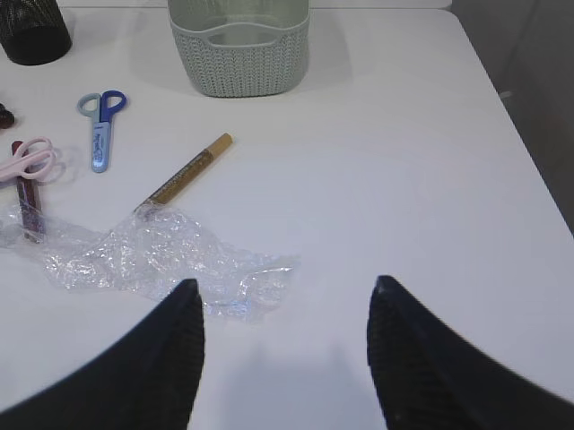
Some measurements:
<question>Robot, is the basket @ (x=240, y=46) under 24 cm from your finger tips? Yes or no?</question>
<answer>No</answer>
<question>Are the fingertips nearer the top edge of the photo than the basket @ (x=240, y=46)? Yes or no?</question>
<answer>No</answer>
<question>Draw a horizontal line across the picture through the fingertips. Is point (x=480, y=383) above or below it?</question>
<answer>Below</answer>
